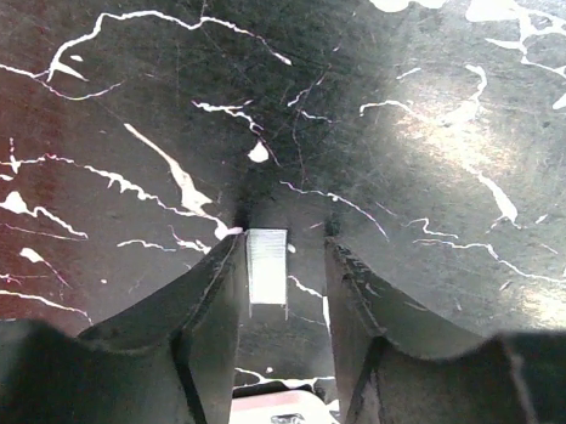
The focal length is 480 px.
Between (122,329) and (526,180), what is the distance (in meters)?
0.116

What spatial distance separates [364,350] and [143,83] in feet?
0.307

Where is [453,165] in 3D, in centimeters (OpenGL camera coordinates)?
(4.9, 1.3, -13.4)

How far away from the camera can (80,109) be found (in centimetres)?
13.4

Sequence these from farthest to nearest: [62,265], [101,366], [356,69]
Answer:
[62,265] → [356,69] → [101,366]

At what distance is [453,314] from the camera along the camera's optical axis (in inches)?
6.46

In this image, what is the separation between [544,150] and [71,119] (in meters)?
0.135

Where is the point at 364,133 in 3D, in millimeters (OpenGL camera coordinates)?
(23, 22, -131)

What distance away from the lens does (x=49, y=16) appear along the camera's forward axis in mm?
121

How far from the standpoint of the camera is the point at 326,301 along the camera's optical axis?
16.5 centimetres

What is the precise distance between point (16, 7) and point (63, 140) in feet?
0.123

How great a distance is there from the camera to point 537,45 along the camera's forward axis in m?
0.115

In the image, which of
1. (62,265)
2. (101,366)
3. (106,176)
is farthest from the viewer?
(62,265)

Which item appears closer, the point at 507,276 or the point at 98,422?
the point at 98,422

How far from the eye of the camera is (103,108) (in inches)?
5.26

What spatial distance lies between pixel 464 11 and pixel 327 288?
0.283 feet

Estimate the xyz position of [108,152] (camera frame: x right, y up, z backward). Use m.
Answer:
(-0.052, 0.018, -0.141)

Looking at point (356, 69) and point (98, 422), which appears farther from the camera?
point (356, 69)

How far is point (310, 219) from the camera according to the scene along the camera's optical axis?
0.485 feet

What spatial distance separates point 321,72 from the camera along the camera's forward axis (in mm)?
123

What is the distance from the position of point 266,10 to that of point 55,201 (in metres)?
0.091

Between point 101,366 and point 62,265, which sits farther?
point 62,265

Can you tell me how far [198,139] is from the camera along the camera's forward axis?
0.136m
